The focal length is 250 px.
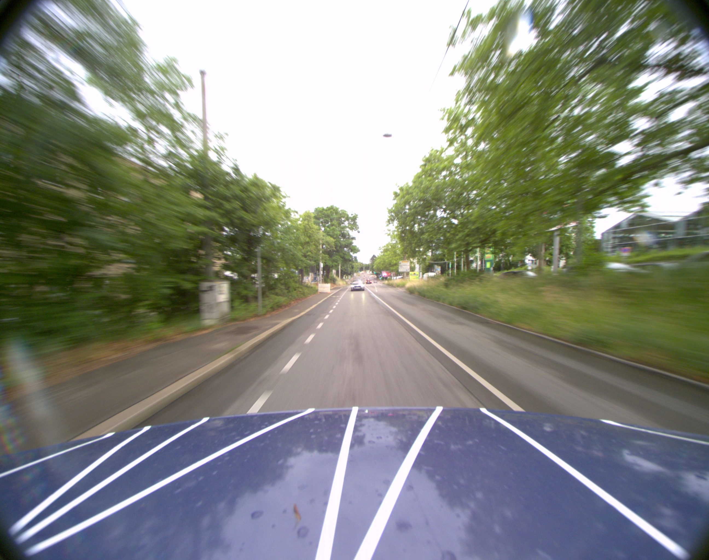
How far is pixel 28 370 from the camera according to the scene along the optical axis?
158 inches

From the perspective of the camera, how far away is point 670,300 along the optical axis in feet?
20.1

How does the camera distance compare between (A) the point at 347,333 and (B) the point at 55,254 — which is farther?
(A) the point at 347,333

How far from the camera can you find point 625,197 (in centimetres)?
1297

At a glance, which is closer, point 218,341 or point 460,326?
point 218,341

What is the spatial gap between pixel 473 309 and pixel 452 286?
684 cm

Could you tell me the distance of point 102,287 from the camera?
21.7 feet

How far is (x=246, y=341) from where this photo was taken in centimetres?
666

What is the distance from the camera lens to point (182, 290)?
24.1ft

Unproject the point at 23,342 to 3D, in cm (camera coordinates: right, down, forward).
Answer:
(-563, 101, 422)

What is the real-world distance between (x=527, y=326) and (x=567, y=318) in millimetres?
1095

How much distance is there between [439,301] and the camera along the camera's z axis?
634 inches

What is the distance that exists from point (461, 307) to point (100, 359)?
12.5 metres

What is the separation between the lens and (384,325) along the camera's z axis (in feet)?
29.8

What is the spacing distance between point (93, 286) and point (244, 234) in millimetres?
5042

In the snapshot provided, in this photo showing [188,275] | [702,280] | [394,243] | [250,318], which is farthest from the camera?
[394,243]

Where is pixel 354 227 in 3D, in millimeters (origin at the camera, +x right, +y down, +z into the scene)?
(-289, -10260, 46320)

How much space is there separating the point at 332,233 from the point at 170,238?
115ft

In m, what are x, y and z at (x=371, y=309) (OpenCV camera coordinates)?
(0.88, 1.49, 14.05)

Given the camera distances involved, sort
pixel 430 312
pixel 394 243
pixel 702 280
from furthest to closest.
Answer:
pixel 394 243 → pixel 430 312 → pixel 702 280

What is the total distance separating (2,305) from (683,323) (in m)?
13.7

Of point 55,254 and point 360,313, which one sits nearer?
point 55,254

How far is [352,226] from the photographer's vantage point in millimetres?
43671
